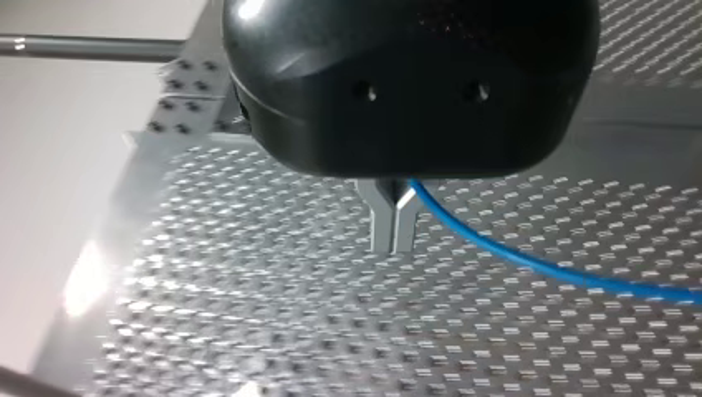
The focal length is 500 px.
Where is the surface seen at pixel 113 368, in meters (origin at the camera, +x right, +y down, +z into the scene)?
(-0.187, 0.119, 0.389)

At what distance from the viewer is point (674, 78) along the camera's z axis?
47.5cm

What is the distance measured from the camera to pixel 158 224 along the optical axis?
45.5cm

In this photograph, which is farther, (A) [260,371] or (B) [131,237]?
(B) [131,237]

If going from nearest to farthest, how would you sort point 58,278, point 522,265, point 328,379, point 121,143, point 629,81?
point 328,379, point 522,265, point 58,278, point 629,81, point 121,143

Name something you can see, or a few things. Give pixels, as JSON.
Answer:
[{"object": "blue cable", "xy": [537, 267]}]

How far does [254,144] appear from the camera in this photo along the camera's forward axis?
0.492 metres

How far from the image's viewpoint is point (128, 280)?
0.427 m

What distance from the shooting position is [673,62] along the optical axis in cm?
48.6

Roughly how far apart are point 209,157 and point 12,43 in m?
0.397

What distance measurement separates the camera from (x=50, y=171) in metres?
0.509

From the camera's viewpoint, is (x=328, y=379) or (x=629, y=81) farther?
(x=629, y=81)

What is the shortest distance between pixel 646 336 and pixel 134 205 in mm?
435

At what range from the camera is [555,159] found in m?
0.442

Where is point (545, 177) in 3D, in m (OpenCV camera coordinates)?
(0.162, -0.031, 0.433)

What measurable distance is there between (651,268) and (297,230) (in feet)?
0.918

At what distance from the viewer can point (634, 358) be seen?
0.348 meters

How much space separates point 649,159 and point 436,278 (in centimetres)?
21.4
